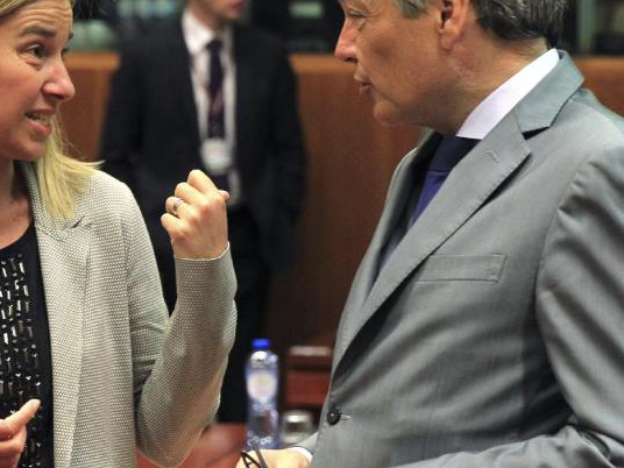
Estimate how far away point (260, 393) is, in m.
3.65
